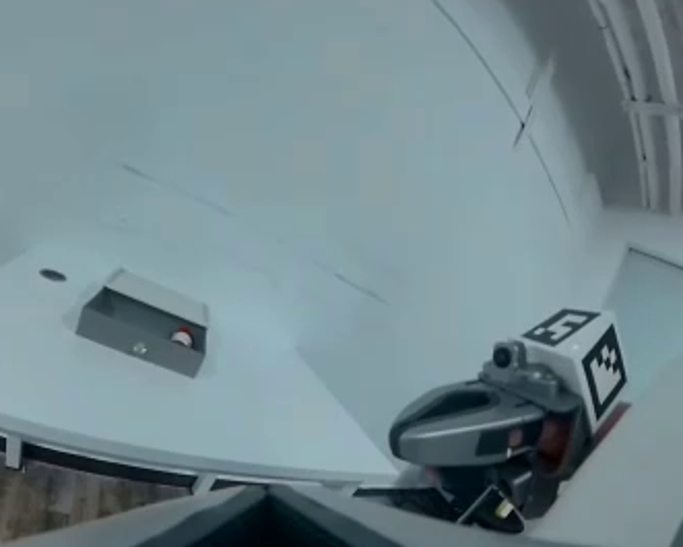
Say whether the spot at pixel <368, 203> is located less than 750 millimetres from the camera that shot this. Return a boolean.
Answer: false
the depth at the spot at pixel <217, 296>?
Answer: 863 millimetres
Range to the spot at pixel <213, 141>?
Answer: 760 millimetres
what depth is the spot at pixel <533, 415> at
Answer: 195 millimetres
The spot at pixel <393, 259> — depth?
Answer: 1185 millimetres
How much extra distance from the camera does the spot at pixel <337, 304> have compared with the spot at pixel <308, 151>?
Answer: 196 millimetres
